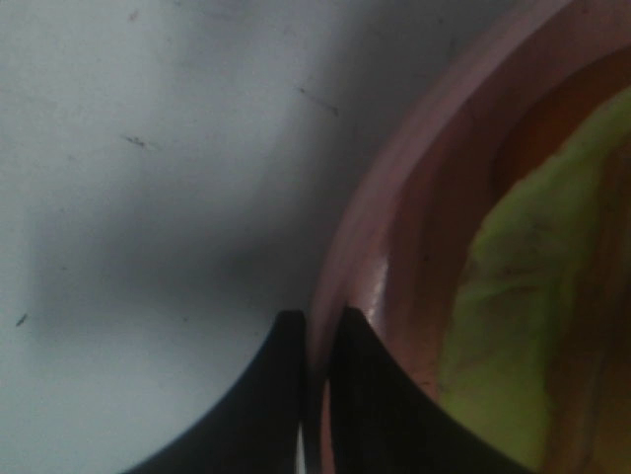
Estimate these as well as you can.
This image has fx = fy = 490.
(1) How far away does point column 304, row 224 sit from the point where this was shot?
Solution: 0.122 meters
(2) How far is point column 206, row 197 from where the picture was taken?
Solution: 0.115 meters
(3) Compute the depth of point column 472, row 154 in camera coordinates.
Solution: 0.108 meters
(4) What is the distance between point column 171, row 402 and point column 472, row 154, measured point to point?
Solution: 0.102 meters
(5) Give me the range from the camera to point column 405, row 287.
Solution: 0.117 meters
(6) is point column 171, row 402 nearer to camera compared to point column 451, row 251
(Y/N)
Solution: N
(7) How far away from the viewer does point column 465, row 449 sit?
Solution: 0.064 meters
